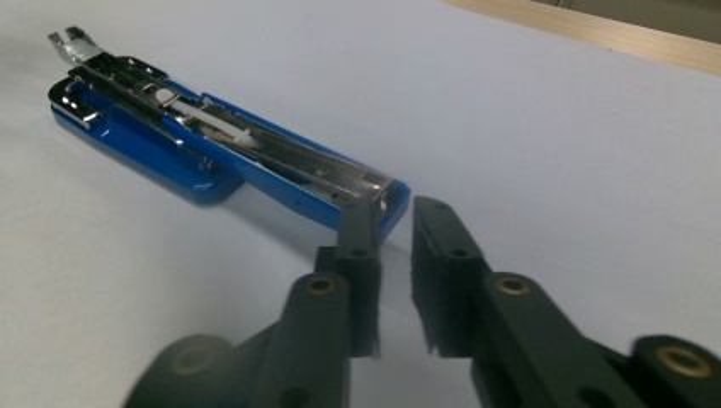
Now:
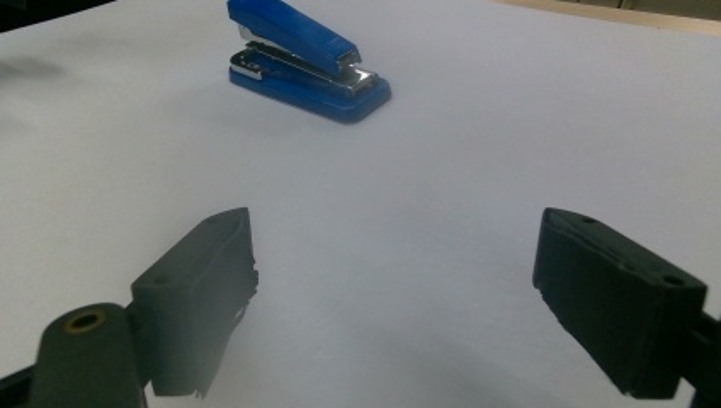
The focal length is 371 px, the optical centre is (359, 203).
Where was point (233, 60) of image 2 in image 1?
[53, 94]
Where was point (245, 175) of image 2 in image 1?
[35, 309]
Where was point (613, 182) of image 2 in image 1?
hidden
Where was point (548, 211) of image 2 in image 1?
on the gripper
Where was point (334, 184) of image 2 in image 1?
[164, 327]
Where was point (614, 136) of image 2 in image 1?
[550, 233]
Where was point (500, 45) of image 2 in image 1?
[424, 69]
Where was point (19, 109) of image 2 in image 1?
out of view
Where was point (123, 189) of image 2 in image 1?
out of view
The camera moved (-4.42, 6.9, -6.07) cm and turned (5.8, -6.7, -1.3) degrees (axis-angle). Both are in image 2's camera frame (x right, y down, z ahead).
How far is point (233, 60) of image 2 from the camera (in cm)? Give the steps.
Match in image 1: (53, 94)
Lens distortion: small
Corrected for the turn = (53, 94) rotated by (-5.8, 6.7, 1.3) degrees = (128, 135)
Disparity in x = 128 − 233 = -105 px
Pixels from centre = 128 − 359 = -231 px
Depth = (focal length × move right − pixels from centre × move ahead) / disparity = (371 × (-4.42) − (-231) × (-6.07)) / (-105) = (-1639.82 − 1402.17) / (-105) = -3041.99 / (-105) = 29.0 cm
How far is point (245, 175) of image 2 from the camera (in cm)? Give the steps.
Match in image 1: (35, 309)
Lens distortion: small
Corrected for the turn = (35, 309) rotated by (-5.8, 6.7, 1.3) degrees = (94, 333)
Disparity in y = 333 − 175 = 158 px
Pixels from centre = 333 − 203 = 130 px
Depth = (focal length × move down − pixels from centre × move ahead) / disparity = (371 × 6.9 − 130 × (-6.07)) / 158 = (2559.9 − (-789.1)) / 158 = 3349 / 158 = 21.2 cm
